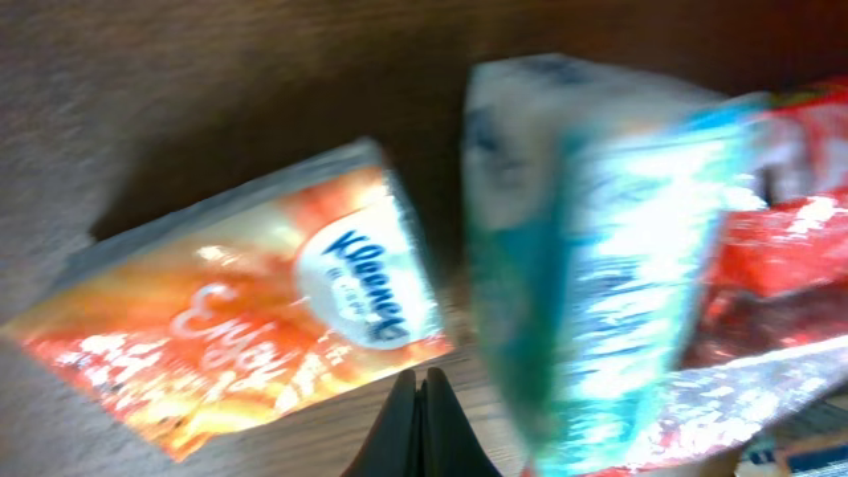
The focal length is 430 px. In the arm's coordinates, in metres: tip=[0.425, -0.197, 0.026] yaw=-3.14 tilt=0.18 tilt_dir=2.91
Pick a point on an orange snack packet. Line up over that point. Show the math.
Orange snack packet: at (266, 306)
Spot straight below the gripper: (415, 365)
Gap right in the image: about -0.031 m
Gap up in the image: about 0.021 m
Image right, in the arm's axes = (cos(yaw), sin(yaw)) = (cos(-3.14), sin(-3.14)) = (-1.000, -0.002)
Image up, in the arm's axes = (-sin(yaw), cos(yaw)) = (0.002, -1.000)
Move = gap right * image right + gap up * image up = -0.031 * (-1.000, -0.002) + 0.021 * (0.002, -1.000) = (0.031, -0.021) m
Target = tip + move = (0.425, -0.197) + (0.031, -0.021) = (0.456, -0.218) m
Distance to move = sqrt(0.031^2 + (-0.021)^2) = 0.037 m
Lined up before the move (within 0.02 m)? 0.037 >= 0.02, so no
